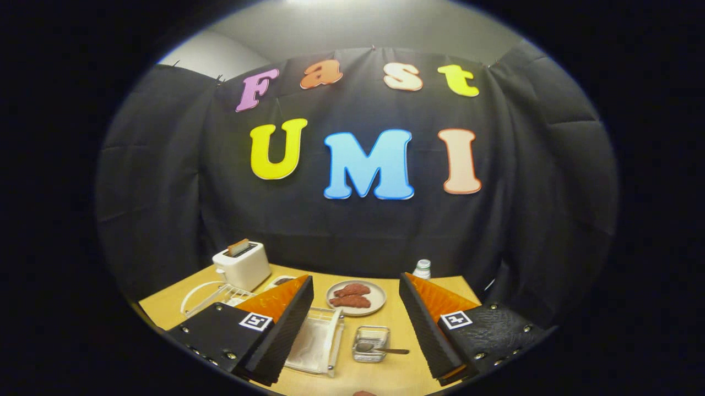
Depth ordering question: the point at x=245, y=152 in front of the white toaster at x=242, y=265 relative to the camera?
no
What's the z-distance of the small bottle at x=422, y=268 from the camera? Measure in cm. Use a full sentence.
From where the picture was taken, the small bottle at x=422, y=268 is about 45.2 centimetres away.
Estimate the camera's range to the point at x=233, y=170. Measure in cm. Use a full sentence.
The distance between the lens and the point at x=233, y=170 is 73.5 centimetres.
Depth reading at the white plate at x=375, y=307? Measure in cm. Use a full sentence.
Measured from the camera, the white plate at x=375, y=307 is 48.0 centimetres away.
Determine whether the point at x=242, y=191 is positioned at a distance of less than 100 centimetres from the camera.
yes
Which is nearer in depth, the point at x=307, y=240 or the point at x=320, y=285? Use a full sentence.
Comparing the point at x=307, y=240 with the point at x=320, y=285, the nearer to the camera is the point at x=320, y=285.
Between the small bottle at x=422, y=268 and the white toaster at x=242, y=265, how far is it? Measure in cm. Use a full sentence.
As the crow flies, the white toaster at x=242, y=265 to the small bottle at x=422, y=268 is 57.3 centimetres.
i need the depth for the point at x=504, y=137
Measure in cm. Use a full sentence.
The point at x=504, y=137 sits 54.6 centimetres from the camera.
